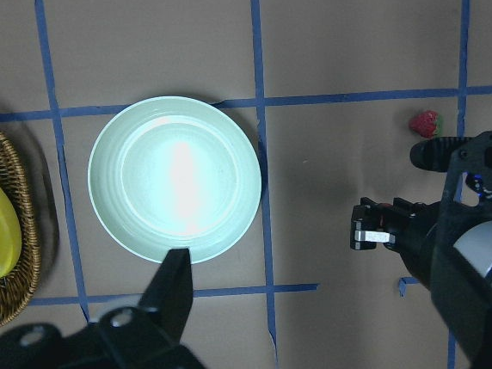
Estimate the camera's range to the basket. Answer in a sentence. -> I'd say 47.8 centimeters.
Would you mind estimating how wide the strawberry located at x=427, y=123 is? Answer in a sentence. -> That'd be about 3.1 centimeters.
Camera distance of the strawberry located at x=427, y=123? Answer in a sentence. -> It's roughly 45.2 centimeters from the lens.
